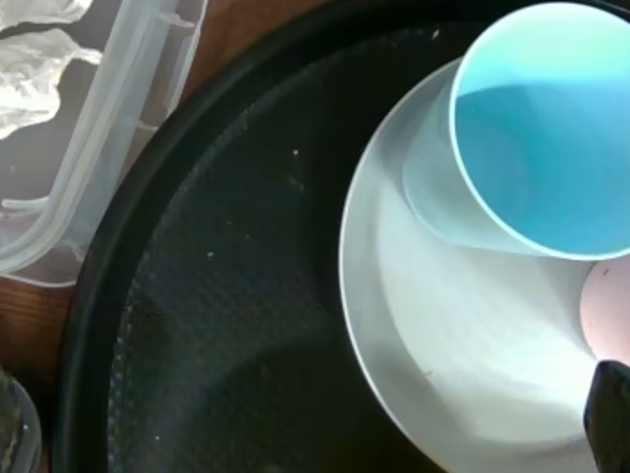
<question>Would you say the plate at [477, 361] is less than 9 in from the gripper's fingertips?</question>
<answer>Yep</answer>
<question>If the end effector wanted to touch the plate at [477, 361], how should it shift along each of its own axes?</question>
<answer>Right 2.8 in, then down 3.9 in, then forward 4.6 in</answer>
